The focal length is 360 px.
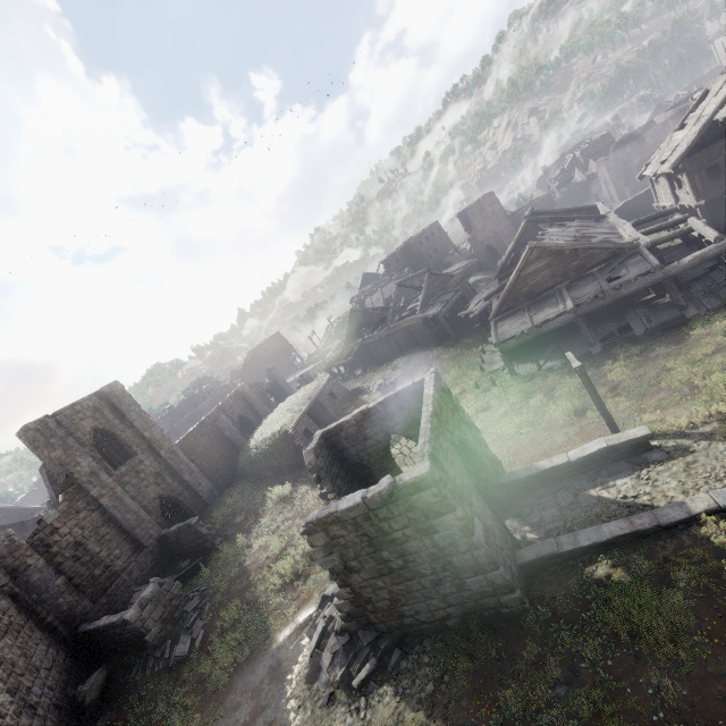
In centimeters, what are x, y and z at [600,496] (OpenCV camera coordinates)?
(737, 413, 1126)

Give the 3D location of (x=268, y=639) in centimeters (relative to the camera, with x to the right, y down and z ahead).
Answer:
(-364, 1061, 1394)

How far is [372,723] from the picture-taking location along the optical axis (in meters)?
9.29

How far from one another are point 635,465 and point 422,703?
913 cm

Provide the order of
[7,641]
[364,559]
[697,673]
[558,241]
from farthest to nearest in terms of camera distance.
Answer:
[558,241], [7,641], [364,559], [697,673]

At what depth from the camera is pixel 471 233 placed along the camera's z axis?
2265 inches

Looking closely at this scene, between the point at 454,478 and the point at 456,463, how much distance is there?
0.79 m

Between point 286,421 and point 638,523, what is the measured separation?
20.9 metres

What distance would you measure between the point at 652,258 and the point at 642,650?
60.2ft

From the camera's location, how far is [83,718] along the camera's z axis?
13.8m

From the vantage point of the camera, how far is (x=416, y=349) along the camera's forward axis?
37.0 meters

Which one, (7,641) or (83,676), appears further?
(83,676)

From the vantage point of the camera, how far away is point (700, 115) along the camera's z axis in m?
24.7

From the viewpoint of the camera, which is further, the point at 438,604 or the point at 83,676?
the point at 83,676

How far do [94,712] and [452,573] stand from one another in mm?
15826

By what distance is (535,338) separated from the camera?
21.5 m

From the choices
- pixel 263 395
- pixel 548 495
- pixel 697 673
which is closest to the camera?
pixel 697 673

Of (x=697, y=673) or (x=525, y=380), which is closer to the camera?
(x=697, y=673)

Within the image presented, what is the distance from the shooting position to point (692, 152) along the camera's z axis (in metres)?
25.6

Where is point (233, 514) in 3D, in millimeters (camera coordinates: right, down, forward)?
(-8431, 9830, 23562)

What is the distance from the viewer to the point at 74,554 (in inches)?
747

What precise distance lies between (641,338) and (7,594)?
3266 centimetres

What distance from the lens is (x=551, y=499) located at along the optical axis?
12234 millimetres
